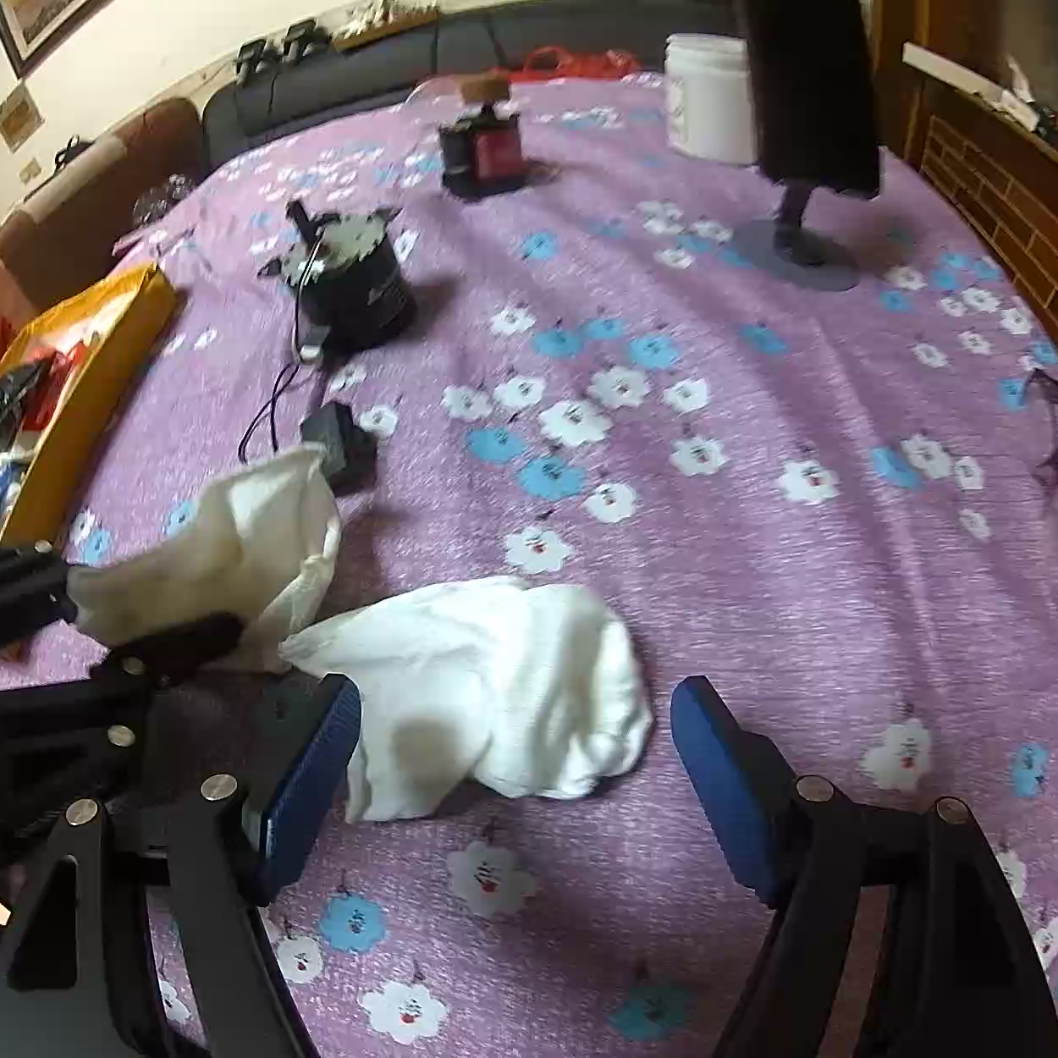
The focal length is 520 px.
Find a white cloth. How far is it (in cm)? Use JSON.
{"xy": [500, 681], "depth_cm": 13.5}
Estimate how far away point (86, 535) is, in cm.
22.5
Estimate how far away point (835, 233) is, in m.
0.253
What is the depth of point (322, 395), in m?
0.236
